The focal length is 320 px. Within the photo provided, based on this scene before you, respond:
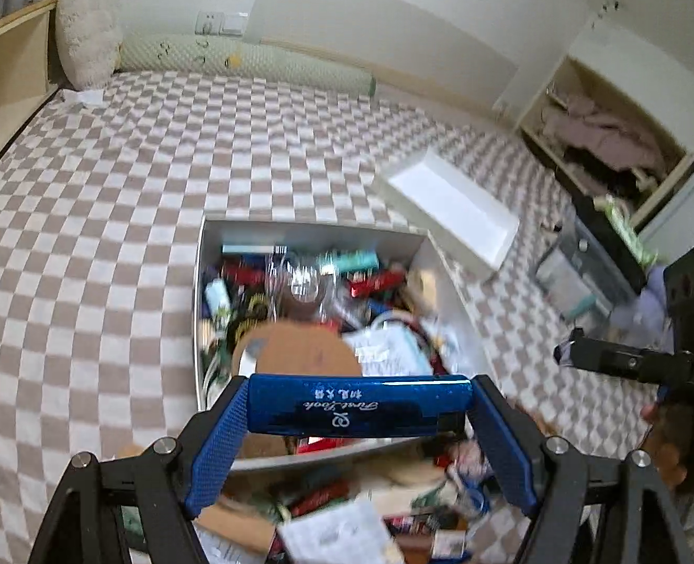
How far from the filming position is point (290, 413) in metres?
0.108

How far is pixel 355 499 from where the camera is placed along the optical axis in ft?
0.968

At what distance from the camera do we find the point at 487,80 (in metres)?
1.189

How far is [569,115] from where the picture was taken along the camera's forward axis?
1.132 meters

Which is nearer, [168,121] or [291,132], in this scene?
[168,121]

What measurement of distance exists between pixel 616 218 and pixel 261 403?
757 millimetres

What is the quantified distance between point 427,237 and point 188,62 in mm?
905

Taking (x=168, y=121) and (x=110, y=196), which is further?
(x=168, y=121)

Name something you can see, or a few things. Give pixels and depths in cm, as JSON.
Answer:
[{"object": "white box", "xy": [309, 235], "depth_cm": 40.6}, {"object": "glossy blue case", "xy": [361, 407], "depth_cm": 10.7}]

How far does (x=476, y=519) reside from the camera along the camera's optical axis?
1.030ft

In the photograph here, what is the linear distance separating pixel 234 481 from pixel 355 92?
114.8cm

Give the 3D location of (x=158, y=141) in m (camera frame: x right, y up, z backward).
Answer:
(-0.391, 0.295, -0.539)

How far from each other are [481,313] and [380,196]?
1.030 ft

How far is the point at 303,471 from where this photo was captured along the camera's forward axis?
301 millimetres

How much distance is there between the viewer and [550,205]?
40.88 inches

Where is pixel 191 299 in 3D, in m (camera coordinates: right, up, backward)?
(-0.207, -0.022, -0.393)

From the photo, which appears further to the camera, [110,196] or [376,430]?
[110,196]

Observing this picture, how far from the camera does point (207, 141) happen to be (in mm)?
593
